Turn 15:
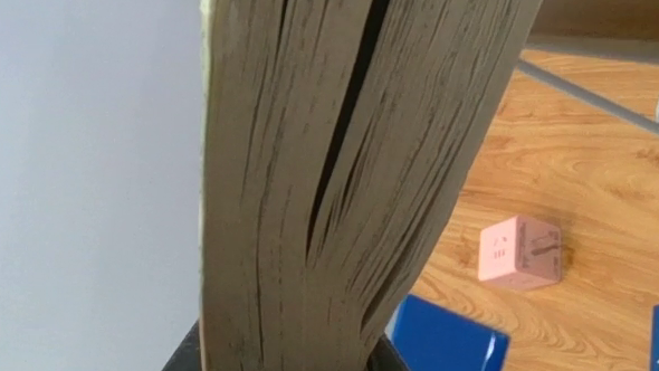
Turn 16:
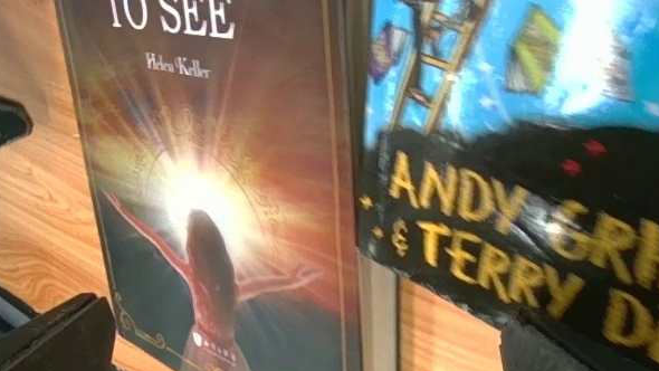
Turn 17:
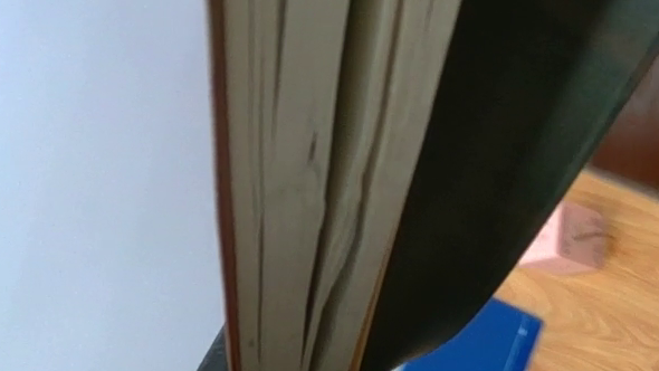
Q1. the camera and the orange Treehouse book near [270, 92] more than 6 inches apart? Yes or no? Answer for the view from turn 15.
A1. No.

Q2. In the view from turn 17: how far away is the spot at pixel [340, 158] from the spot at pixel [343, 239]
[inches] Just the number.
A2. 0.4

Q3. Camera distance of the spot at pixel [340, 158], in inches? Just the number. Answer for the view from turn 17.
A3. 2.8

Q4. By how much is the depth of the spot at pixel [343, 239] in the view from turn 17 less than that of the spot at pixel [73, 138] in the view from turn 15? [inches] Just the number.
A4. 32.3

